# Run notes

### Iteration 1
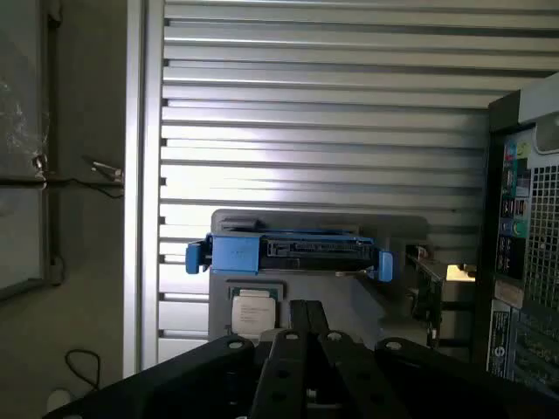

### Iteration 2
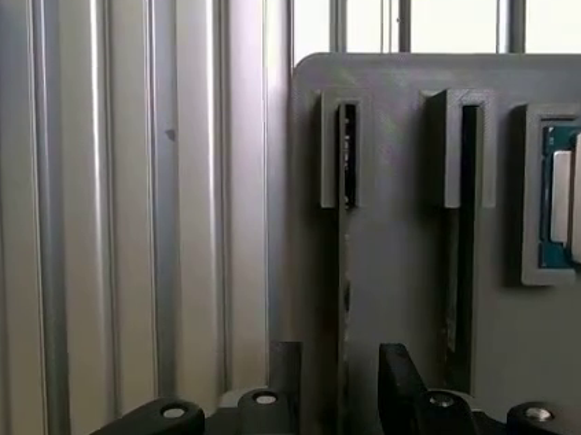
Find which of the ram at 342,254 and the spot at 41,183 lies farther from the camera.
spot at 41,183
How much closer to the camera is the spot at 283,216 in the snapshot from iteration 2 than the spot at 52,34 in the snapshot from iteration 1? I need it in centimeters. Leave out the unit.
100
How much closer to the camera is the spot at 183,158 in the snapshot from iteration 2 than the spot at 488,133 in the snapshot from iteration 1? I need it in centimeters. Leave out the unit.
14
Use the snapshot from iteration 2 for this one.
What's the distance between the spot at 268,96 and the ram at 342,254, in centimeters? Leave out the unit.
6
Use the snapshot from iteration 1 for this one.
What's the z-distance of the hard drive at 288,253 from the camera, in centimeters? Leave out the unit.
20
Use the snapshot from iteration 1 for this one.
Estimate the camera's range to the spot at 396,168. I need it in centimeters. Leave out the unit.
35
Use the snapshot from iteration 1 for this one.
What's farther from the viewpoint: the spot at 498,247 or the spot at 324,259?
spot at 498,247
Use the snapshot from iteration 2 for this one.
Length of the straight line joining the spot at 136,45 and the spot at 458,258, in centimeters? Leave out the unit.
13
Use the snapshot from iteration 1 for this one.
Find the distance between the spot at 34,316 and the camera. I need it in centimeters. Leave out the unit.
125
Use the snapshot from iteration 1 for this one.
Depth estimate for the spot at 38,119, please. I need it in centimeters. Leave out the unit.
111
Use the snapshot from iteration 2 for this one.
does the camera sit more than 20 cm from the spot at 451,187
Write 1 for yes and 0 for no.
0
